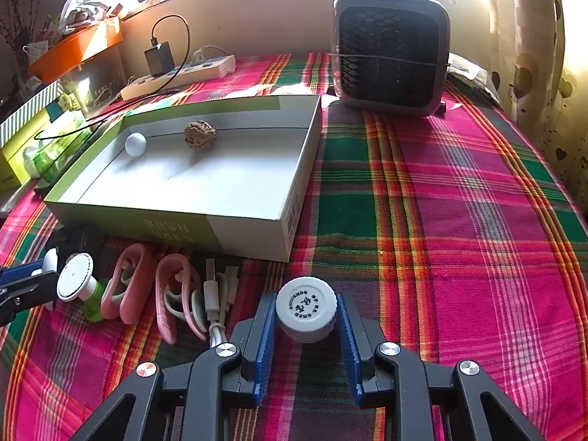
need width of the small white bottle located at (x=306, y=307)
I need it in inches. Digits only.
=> 1.0
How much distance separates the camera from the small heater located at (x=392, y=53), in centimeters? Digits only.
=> 19.5
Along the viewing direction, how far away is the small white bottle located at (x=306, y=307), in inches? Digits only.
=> 4.3
